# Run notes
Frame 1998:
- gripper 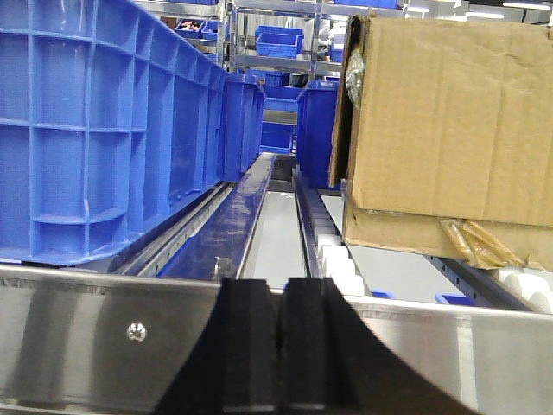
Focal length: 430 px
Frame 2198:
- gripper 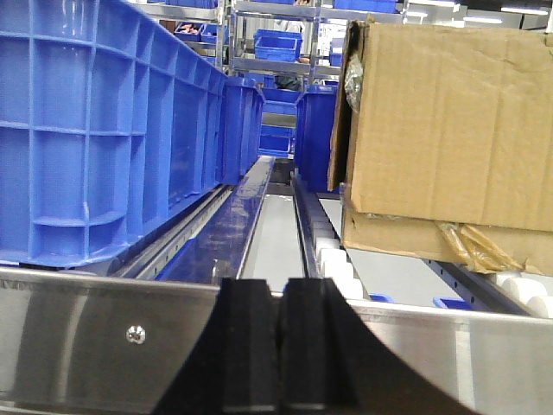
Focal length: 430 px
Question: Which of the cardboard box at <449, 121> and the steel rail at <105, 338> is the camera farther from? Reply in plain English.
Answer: My answer is the cardboard box.

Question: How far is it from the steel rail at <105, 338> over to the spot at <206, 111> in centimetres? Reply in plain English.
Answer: 36.0 centimetres or so.

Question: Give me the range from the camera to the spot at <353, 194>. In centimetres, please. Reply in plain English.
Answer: Maybe 36.3 centimetres.

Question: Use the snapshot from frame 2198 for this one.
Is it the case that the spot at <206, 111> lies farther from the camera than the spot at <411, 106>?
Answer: Yes

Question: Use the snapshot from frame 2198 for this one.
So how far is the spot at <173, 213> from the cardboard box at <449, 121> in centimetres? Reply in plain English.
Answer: Around 25.6 centimetres, point to point.

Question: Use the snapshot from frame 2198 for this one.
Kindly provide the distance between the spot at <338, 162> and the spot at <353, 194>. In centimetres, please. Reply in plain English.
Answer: I'd say 4.4 centimetres.

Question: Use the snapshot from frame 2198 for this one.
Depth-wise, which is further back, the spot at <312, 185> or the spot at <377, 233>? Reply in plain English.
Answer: I think the spot at <312, 185>.

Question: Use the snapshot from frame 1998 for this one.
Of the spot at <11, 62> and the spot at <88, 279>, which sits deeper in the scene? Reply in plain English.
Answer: The spot at <11, 62> is farther.

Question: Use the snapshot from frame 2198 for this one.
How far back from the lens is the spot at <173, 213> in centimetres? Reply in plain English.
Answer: Somewhere near 40.0 centimetres.

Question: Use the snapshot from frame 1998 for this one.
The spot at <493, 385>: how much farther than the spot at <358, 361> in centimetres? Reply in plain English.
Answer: That's about 13.8 centimetres.

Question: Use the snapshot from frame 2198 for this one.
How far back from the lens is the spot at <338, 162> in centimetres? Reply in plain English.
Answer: Its depth is about 39.5 centimetres.

